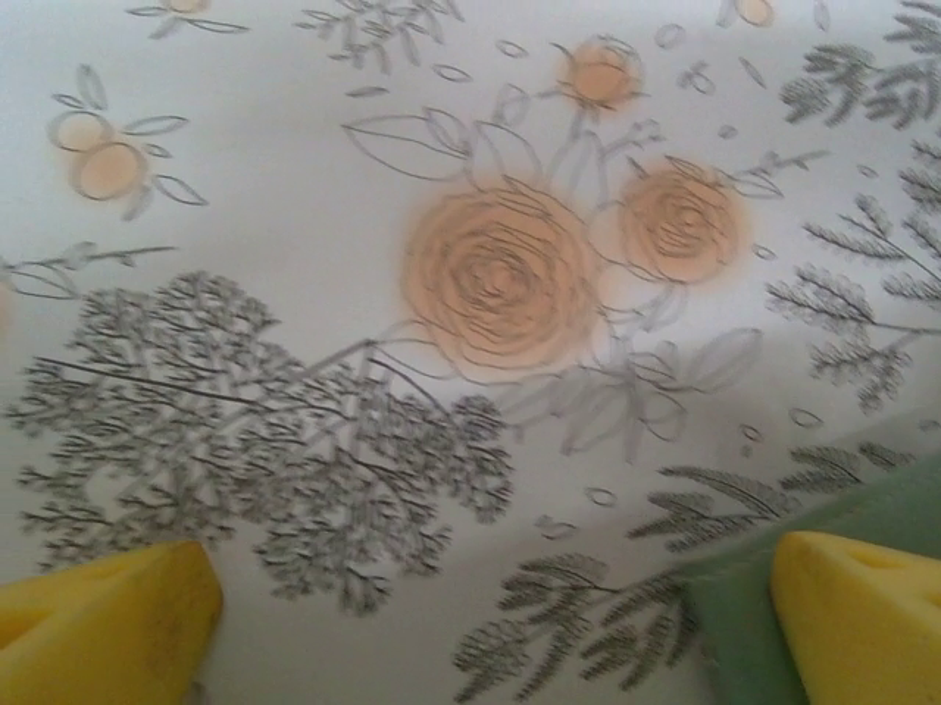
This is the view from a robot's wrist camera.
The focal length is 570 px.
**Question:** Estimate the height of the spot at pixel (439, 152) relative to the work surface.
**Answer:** 0.0 centimetres.

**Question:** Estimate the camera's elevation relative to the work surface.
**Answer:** 10.6 centimetres.

